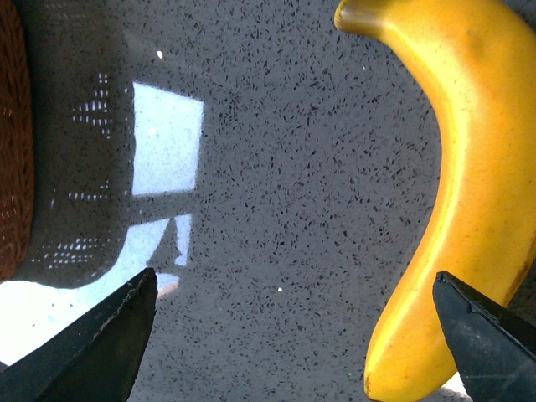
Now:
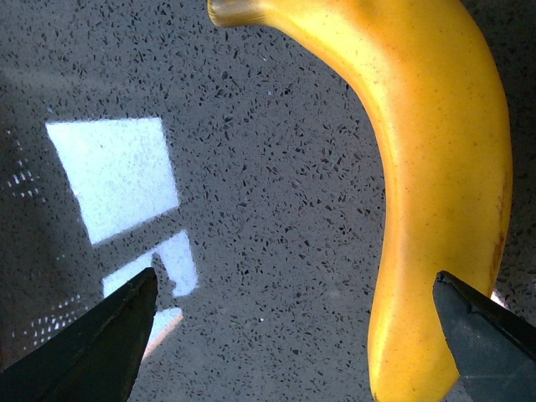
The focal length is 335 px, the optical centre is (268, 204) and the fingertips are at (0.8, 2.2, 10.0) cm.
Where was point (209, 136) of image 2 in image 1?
[292, 117]
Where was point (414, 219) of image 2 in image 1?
[458, 228]
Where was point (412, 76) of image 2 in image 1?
[496, 113]
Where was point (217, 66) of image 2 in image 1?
[321, 61]
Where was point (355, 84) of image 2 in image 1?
[442, 107]
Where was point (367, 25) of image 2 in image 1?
[472, 62]
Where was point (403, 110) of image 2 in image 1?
[478, 138]
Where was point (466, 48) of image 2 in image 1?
out of view
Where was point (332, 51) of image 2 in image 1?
[434, 76]
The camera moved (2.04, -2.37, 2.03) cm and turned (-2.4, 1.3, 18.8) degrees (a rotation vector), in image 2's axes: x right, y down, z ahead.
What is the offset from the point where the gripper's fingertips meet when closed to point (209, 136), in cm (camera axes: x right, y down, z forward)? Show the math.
Same point in image 1: (292, 117)
Lens distortion: small
Corrected for the turn = (292, 117) rotated by (2.4, -1.3, -18.8) degrees = (253, 100)
Parallax in x = 253 - 209 = 44 px
Pixels from centre = 253 - 268 = -15 px
Depth = (focal length · move right - pixels from centre · move ahead) / parallax = (335 · 2.04 - (-15) · 2.03) / 44 = (683.4 - (-30.45)) / 44 = 713.85 / 44 = 16.2 cm
Right of the camera = (x - centre x) · depth / focal length = (209 - 268) · 16.2 / 335 = -2.9 cm
Down from the camera = (y - centre y) · depth / focal length = (136 - 204) · 16.2 / 335 = -3.3 cm
Offset = (right, down, depth) - fingertips = (-2.9, -3.3, 16.2) - (0.8, 2.2, 10.0) = (-3.7, -5.5, 6.2) cm
Between the fingers? no
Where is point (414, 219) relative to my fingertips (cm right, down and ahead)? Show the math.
Same point in image 1: (458, 228)
Lens distortion: small
Corrected for the turn = (458, 228) rotated by (2.4, -1.3, -18.8) degrees = (444, 153)
Parallax in y = 153 - 219 = -66 px
Pixels from centre = 153 - 204 = -51 px
Depth = (focal length · move down - pixels from centre · move ahead) / parallax = (335 · (-2.37) - (-51) · 2.03) / (-66) = (-793.95 - (-103.53)) / (-66) = -690.42 / (-66) = 10.5 cm
Right of the camera = (x - centre x) · depth / focal length = (414 - 268) · 10.5 / 335 = 4.6 cm
Down from the camera = (y - centre y) · depth / focal length = (219 - 204) · 10.5 / 335 = 0.5 cm
Offset = (right, down, depth) - fingertips = (4.6, 0.5, 10.5) - (0.8, 2.2, 10.0) = (3.8, -1.7, 0.5) cm
Between the fingers? maybe
